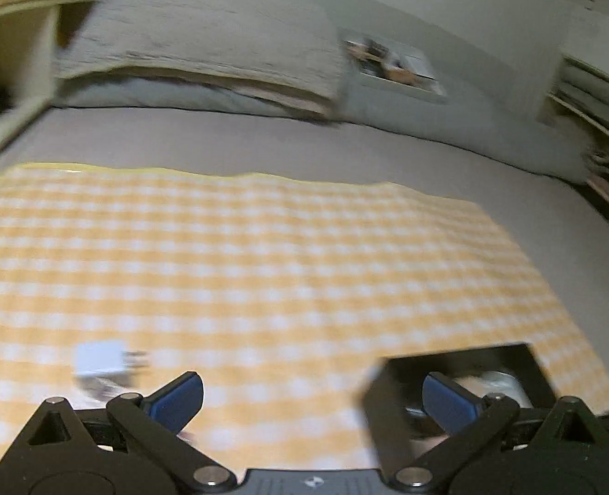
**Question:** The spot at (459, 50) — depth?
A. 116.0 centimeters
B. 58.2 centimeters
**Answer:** A. 116.0 centimeters

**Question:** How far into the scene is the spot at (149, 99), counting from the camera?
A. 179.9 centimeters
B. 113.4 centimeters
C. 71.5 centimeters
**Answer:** C. 71.5 centimeters

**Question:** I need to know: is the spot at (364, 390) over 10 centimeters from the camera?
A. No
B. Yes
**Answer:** B. Yes

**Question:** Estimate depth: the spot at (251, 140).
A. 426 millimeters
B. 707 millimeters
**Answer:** B. 707 millimeters

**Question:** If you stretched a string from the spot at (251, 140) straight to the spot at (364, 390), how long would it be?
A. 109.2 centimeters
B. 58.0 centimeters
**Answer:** B. 58.0 centimeters

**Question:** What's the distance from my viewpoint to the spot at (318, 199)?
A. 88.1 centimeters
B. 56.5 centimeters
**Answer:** B. 56.5 centimeters

